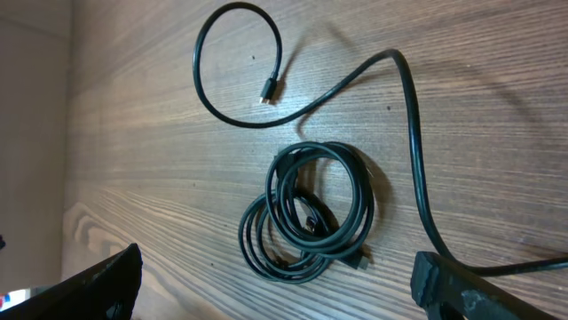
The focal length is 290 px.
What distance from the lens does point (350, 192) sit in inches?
9.96

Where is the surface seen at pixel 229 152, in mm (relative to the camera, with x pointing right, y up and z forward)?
(-64, 9, 356)

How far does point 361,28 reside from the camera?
9.87 inches

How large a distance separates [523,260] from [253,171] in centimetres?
24.2

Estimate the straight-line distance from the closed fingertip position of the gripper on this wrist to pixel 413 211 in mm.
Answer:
161

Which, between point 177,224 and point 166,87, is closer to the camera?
point 177,224

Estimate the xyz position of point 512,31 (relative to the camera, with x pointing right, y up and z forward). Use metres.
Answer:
(0.150, 0.083, 0.185)

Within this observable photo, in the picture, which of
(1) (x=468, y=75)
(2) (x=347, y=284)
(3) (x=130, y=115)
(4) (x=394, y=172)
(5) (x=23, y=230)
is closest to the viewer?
(1) (x=468, y=75)

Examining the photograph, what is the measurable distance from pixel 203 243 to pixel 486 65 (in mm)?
356

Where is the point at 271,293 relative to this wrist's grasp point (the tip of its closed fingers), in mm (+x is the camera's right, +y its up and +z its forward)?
(-10, -109, 213)

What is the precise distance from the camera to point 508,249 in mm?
183

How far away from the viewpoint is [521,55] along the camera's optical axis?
0.595ft

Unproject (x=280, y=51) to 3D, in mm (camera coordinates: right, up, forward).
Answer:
(0, 111, 295)

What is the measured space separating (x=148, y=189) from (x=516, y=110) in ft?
1.601

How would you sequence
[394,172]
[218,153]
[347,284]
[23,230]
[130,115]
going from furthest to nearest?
[23,230] > [130,115] > [218,153] > [347,284] > [394,172]

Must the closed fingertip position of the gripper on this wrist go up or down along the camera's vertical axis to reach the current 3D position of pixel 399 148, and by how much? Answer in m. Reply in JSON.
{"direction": "up", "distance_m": 0.044}

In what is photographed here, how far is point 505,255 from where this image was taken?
18.4cm

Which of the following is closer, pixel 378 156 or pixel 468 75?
pixel 468 75

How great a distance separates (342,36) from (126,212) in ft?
1.606

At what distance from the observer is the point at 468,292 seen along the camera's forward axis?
0.232ft

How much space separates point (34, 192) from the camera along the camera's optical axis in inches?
29.51

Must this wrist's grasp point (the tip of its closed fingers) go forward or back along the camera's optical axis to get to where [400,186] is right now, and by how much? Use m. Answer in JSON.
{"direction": "forward", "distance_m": 0.132}

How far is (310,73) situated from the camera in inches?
11.16

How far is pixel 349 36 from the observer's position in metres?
0.258

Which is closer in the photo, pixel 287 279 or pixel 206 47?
pixel 287 279

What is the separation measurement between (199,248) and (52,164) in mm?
649

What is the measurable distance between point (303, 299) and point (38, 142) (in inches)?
32.74
